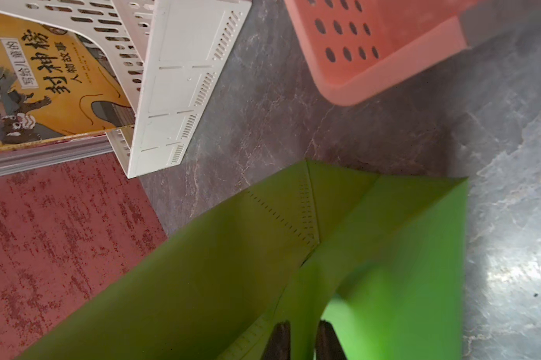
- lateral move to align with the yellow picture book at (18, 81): 295 mm left
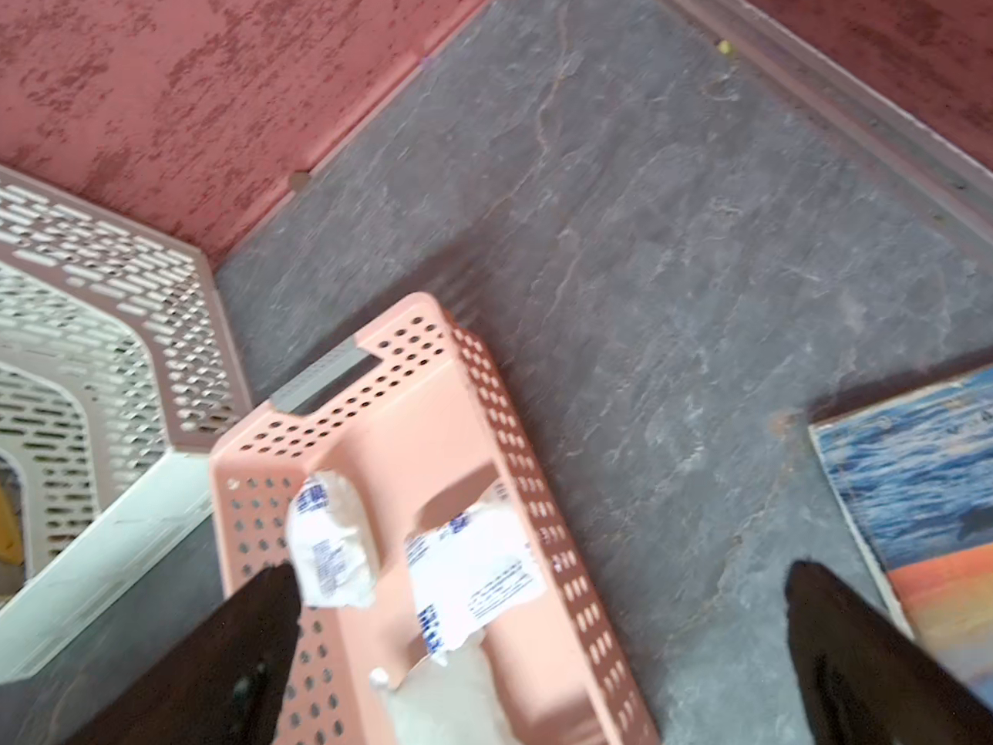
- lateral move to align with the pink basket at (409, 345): 92 mm left
